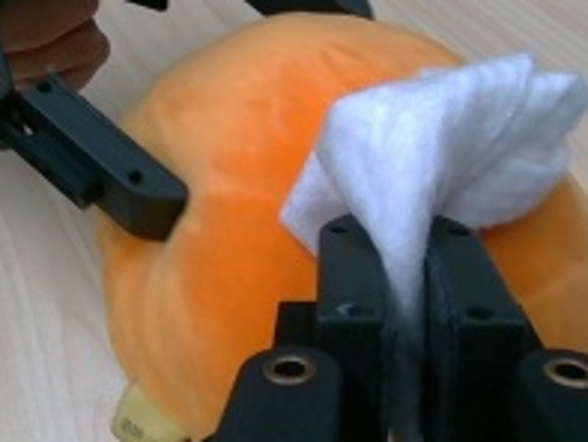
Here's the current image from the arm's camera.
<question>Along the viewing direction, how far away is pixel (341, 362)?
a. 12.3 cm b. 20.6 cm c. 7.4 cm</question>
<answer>c.</answer>
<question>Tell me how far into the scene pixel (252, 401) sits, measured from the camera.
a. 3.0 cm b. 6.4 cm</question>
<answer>b.</answer>
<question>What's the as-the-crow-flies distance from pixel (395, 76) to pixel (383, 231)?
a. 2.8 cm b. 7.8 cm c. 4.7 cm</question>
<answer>c.</answer>
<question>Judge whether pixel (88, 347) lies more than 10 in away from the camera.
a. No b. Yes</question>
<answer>a.</answer>
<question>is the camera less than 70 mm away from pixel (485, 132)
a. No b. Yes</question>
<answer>a.</answer>
